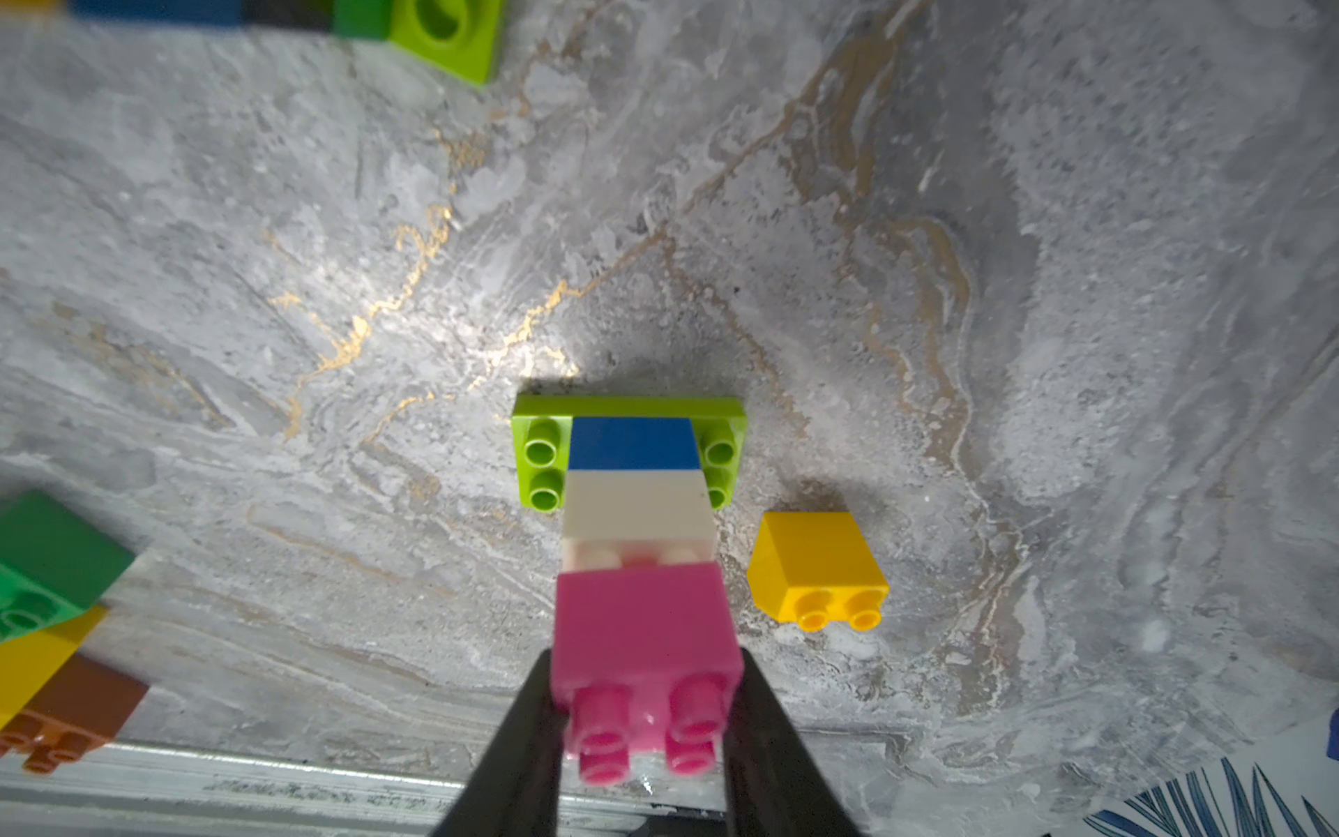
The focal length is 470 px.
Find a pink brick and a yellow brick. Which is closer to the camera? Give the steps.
Pink brick: at (648, 664), depth ≈ 7.7 cm
Yellow brick: at (816, 579), depth ≈ 14.1 cm
Compare the depths: 7.7 < 14.1
Closer to the camera: pink brick
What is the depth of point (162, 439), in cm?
12.9
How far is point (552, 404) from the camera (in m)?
0.13
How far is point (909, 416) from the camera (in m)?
0.14
